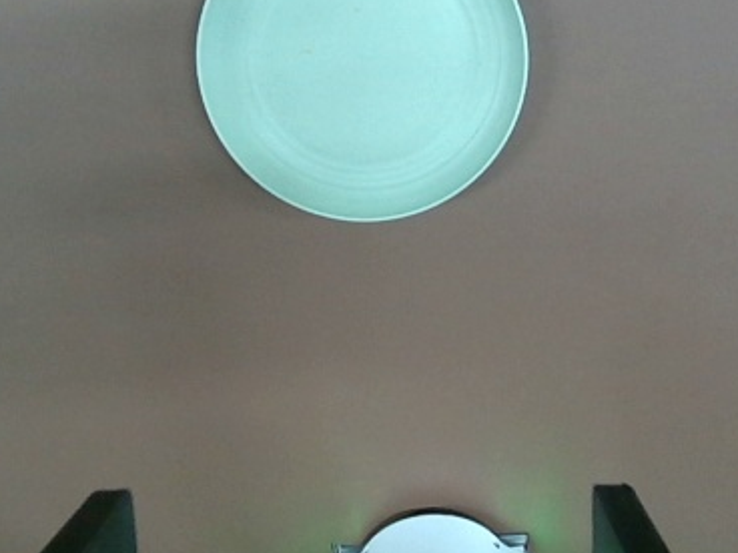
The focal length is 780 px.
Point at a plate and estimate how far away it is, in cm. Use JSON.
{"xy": [363, 35], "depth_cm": 53.9}
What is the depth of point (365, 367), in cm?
65.3
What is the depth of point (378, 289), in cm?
62.3
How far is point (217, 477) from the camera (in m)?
0.697
